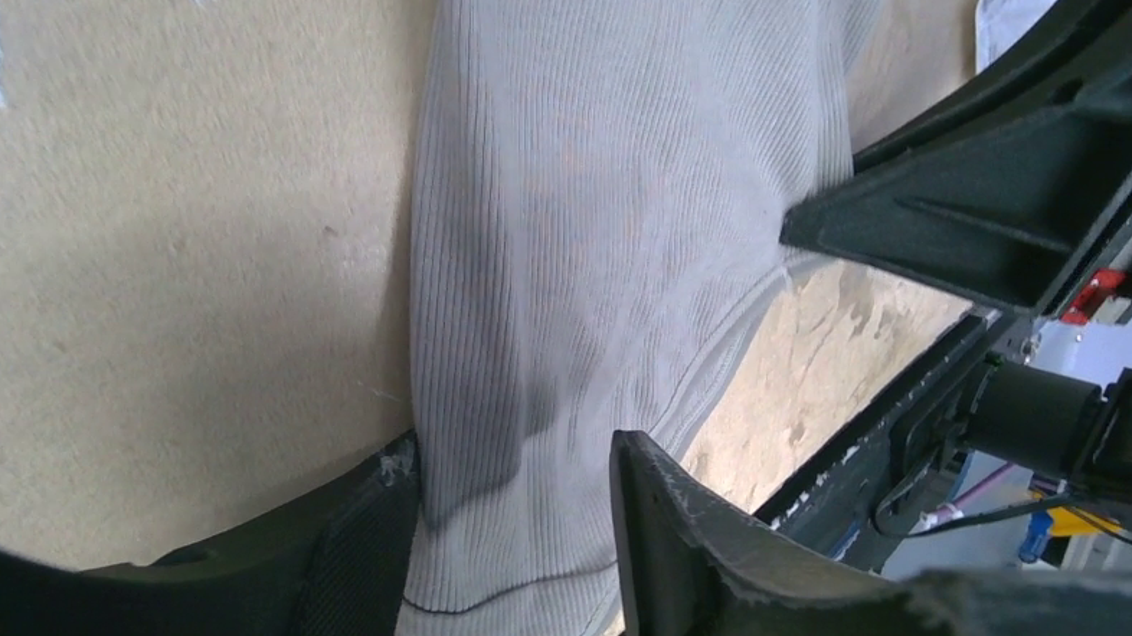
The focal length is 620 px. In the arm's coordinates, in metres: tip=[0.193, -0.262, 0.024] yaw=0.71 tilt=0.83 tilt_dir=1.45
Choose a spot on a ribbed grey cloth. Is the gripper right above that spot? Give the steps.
Ribbed grey cloth: at (634, 124)
Spot straight below the gripper: (508, 431)
Gap right in the picture ≈ 0.045 m
Gap up in the picture ≈ 0.074 m
Picture right, in the arm's axes = (cos(yaw), sin(yaw)) = (cos(0.71), sin(0.71)) = (0.758, 0.652)
Picture up, in the arm's axes = (-sin(yaw), cos(yaw)) = (-0.652, 0.758)
Move = gap right × picture right + gap up × picture up = 0.045 × (0.758, 0.652) + 0.074 × (-0.652, 0.758) = (-0.014, 0.085) m
Goal = tip + move = (0.193, -0.262) + (-0.014, 0.085) = (0.179, -0.177) m
Length of the move = √((-0.014)² + 0.085²) = 0.086 m
Lined up (within 0.02 m)? 0.086 ≥ 0.02, so no
